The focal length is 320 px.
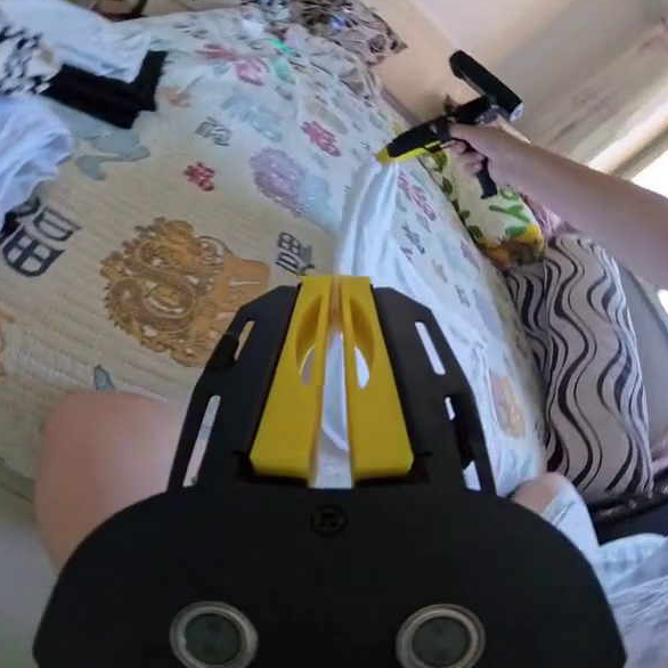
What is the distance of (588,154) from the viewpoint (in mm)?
1297

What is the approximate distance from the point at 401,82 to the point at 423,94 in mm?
176

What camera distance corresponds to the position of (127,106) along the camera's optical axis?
11.80 inches

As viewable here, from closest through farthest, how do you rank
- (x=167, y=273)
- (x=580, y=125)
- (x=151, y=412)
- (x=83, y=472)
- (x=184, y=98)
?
(x=83, y=472) < (x=151, y=412) < (x=167, y=273) < (x=184, y=98) < (x=580, y=125)

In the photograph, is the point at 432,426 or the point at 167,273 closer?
the point at 432,426

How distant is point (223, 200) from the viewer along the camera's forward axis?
38.9cm

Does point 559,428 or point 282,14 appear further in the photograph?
point 282,14

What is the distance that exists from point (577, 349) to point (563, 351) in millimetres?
45

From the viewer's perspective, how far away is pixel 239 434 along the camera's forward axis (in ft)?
0.233

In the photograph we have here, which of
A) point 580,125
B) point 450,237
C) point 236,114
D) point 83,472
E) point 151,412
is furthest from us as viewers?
point 580,125

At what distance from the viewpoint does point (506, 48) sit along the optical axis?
4.656 feet

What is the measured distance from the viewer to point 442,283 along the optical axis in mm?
734

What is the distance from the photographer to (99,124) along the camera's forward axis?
0.288m

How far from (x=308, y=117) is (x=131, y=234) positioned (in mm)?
629

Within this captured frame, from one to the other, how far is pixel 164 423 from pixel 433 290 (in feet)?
1.942

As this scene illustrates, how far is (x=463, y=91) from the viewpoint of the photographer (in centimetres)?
165.5

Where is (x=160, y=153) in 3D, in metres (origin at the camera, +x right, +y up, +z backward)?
(-0.236, 0.228, -0.342)

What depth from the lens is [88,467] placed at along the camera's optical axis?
0.576 ft

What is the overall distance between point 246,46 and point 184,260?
0.889 meters

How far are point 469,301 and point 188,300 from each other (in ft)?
2.365

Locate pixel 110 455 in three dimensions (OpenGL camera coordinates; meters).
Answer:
(-0.155, -0.093, -0.189)

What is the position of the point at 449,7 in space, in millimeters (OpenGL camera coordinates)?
(768, 2053, -1252)

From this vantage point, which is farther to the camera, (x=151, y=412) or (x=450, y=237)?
(x=450, y=237)
